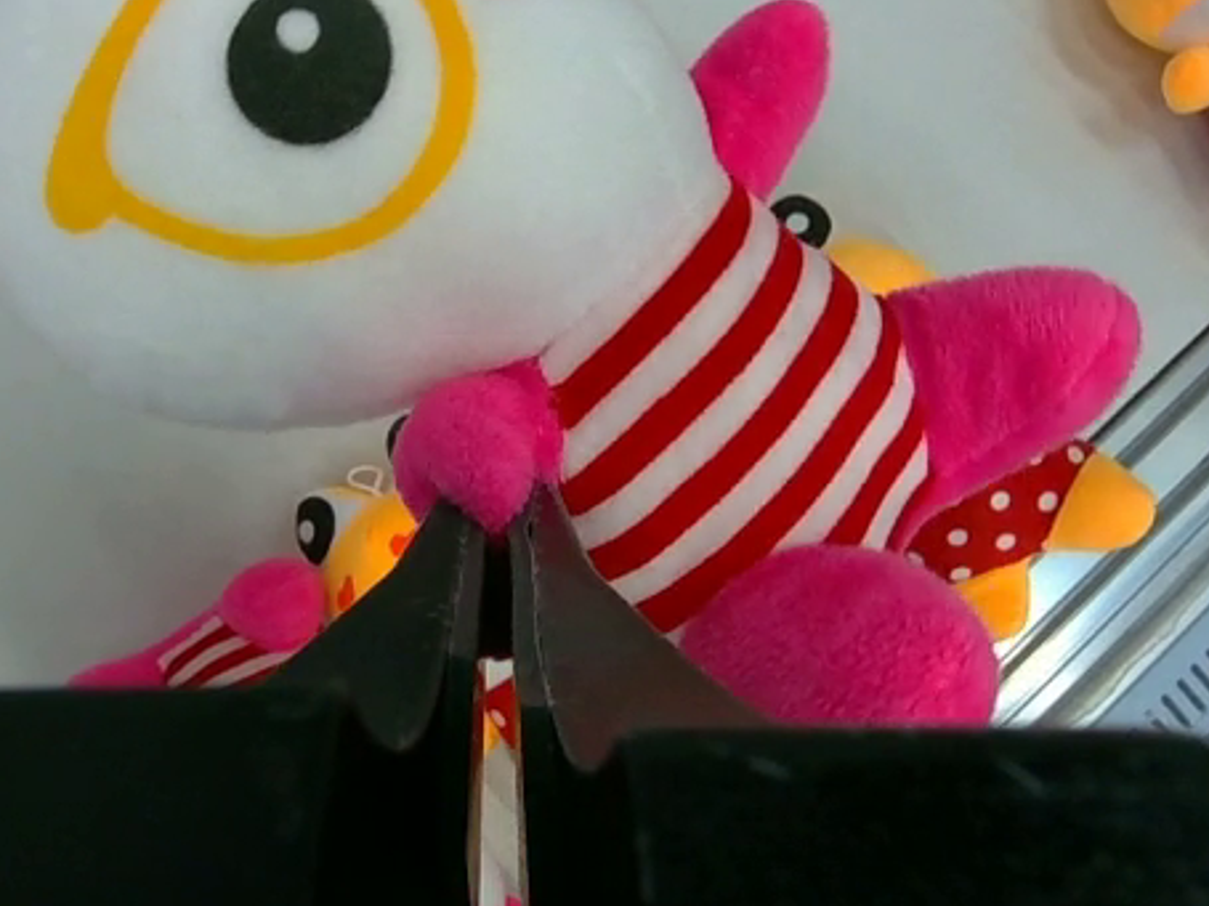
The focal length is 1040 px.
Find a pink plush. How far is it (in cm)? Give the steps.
Pixel: (830, 631)
Endpoints: (689, 629), (989, 640)
Apparent span = sqrt((989 - 689)**2 + (640 - 629)**2) = 300 px
Actual span ~ 4.1 cm
Depth = focal length * actual span / apparent span = 1040 * 4.1 / 300 = 14.2 cm
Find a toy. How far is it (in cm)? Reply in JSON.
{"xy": [298, 104], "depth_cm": 13.3}
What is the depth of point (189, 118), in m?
0.135
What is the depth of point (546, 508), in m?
0.130
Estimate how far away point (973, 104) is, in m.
0.538
